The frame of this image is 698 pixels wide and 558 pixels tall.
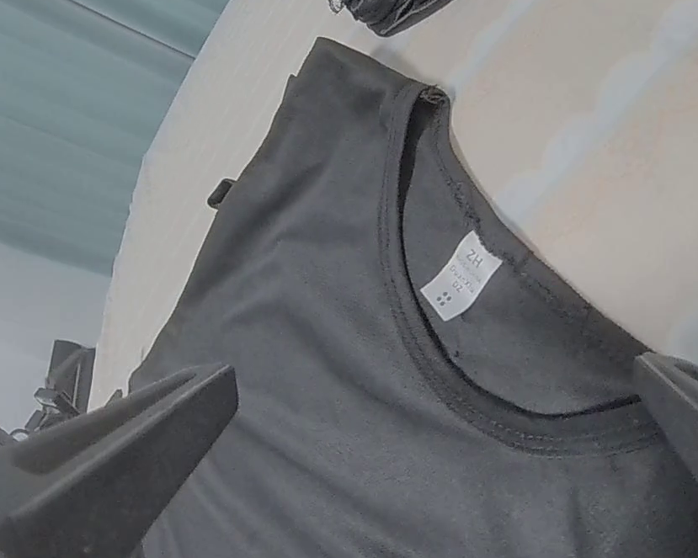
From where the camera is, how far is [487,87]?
17.0cm

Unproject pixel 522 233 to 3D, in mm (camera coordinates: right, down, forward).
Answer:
(60, -14, 144)

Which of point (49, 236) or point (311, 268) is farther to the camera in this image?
point (49, 236)

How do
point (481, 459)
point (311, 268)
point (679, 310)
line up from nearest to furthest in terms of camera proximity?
point (679, 310) → point (481, 459) → point (311, 268)

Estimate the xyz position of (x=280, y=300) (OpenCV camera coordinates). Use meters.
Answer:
(-0.041, 0.013, 0.270)

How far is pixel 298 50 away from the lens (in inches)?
15.25

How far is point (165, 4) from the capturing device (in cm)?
133.5

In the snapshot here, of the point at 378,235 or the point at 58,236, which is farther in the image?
the point at 58,236

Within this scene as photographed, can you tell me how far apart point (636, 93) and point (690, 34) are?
2.6cm

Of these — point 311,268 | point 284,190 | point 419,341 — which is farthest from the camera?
point 284,190

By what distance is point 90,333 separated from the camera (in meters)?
2.448

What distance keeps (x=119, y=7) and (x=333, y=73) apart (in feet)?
5.306

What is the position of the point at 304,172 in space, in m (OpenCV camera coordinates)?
(-0.028, -0.064, 0.265)

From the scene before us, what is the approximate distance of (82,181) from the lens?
1994 millimetres

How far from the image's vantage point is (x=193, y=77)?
3.540 ft

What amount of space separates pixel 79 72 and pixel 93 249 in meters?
1.181

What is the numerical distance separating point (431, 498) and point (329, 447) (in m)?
0.066

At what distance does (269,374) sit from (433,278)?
137 millimetres

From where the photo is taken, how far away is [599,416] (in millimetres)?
110

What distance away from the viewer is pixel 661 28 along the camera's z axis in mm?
104

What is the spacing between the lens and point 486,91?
0.169m

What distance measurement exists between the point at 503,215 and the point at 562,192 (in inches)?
1.01

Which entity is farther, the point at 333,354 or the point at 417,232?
the point at 333,354
